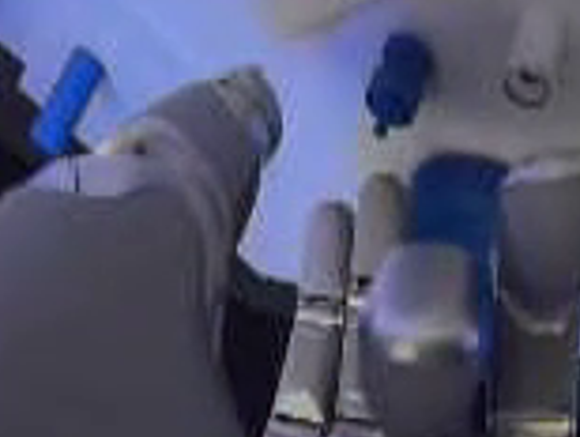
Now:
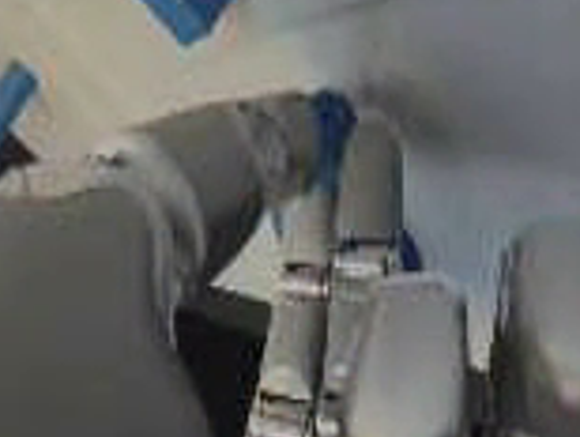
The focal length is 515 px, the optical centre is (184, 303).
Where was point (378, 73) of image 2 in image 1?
out of view
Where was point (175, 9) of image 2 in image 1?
out of view
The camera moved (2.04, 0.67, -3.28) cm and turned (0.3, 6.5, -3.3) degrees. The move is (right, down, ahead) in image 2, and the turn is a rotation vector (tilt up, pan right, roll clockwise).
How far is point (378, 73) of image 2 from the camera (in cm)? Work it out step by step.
Match in image 1: out of view, so can't triangulate
Estimated depth ≈ 11.1 cm
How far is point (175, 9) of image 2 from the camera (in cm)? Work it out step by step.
Match in image 1: out of view, so can't triangulate
Estimated depth ≈ 10.1 cm
